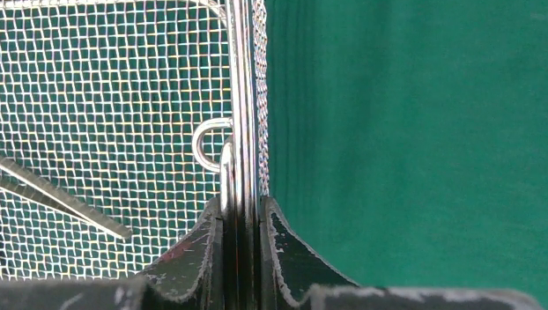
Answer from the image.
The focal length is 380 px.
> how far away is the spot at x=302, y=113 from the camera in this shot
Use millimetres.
181
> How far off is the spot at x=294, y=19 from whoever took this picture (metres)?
0.172
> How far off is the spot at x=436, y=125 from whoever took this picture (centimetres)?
17.6
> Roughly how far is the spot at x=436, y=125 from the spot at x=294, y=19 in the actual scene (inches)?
3.2
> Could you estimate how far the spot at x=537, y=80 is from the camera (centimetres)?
16.8
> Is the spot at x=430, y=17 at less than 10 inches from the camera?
Yes
